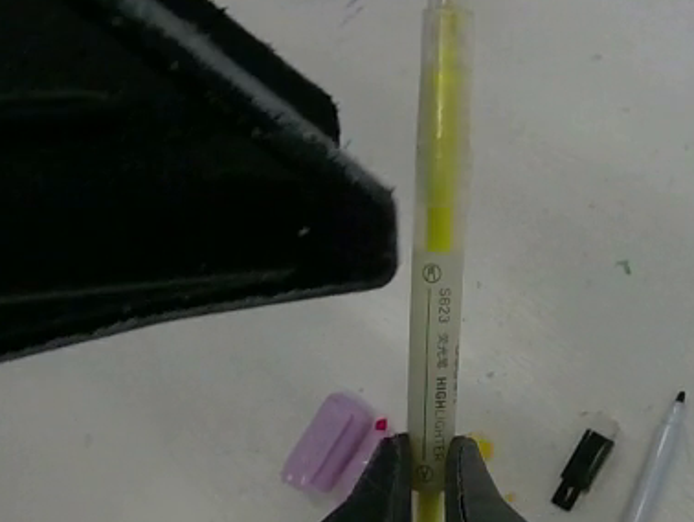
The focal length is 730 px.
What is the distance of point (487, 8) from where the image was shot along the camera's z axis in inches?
15.52

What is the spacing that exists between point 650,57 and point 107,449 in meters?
0.331

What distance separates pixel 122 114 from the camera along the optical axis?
8.0 centimetres

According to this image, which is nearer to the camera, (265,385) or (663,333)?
(663,333)

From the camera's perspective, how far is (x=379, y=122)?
389mm

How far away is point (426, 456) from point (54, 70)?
9.2 cm

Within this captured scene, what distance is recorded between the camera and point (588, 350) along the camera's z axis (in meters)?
0.300

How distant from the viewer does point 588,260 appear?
31.7 cm

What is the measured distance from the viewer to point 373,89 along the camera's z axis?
0.400m

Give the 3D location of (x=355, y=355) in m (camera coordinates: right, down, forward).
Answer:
(0.004, 0.045, 0.340)

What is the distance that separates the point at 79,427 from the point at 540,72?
296 millimetres

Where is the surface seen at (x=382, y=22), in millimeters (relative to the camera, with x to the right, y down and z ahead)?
(21, -131, 416)

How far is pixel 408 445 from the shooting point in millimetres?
133

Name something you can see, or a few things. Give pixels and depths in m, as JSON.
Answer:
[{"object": "yellow pen", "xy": [432, 215], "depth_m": 0.136}, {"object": "black cap", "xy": [581, 467], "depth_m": 0.271}]

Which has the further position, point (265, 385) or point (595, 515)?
point (265, 385)

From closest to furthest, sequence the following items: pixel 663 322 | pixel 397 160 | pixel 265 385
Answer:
pixel 663 322 < pixel 265 385 < pixel 397 160

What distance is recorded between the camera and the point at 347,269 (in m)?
0.091
